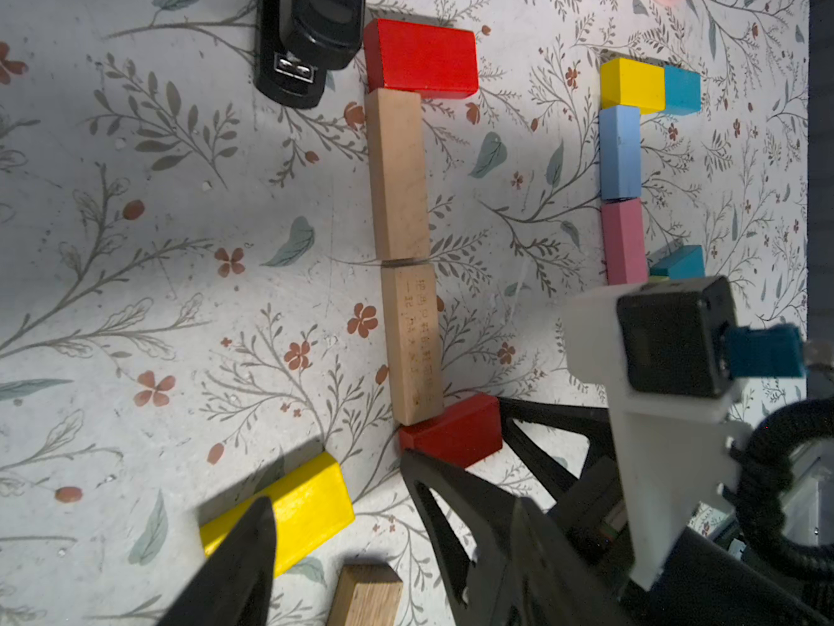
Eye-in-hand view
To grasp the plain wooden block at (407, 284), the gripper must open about 27 mm.
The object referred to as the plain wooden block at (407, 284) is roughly 74 mm long.
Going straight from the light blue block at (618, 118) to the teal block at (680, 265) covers 135 mm.
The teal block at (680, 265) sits 344 mm from the camera.
